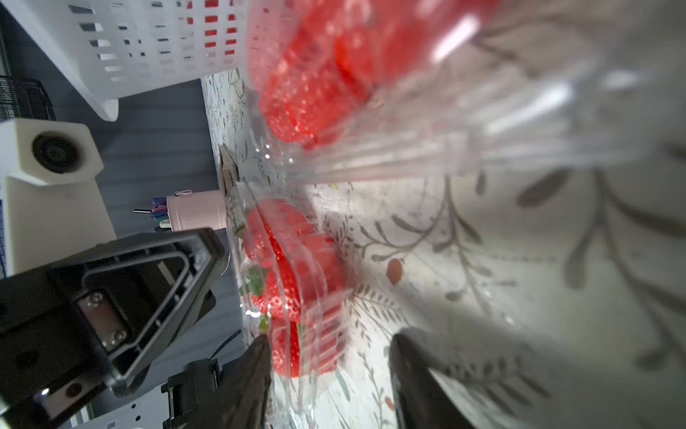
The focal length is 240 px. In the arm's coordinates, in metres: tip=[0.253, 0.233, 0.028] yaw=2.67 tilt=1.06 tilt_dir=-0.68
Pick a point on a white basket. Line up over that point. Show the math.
White basket: at (125, 48)
Spot straight below the gripper: (376, 327)
Error right in the image ~ -0.115 m
Error up in the image ~ 0.117 m
Image right, in the arm's axes = (cos(yaw), sin(yaw)) = (cos(2.67), sin(2.67)) = (-0.891, 0.454)
Image up, in the arm's axes = (-sin(yaw), cos(yaw)) = (-0.454, -0.891)
Move = error right * image right + error up * image up = -0.115 * (-0.891, 0.454) + 0.117 * (-0.454, -0.891) = (0.049, -0.156) m
Goal = tip + move = (0.253, 0.233) + (0.049, -0.156) = (0.302, 0.077) m
Distance to move = sqrt(0.049**2 + (-0.156)**2) = 0.164 m
Lined up before the move (within 0.02 m)? 0.164 >= 0.02, so no
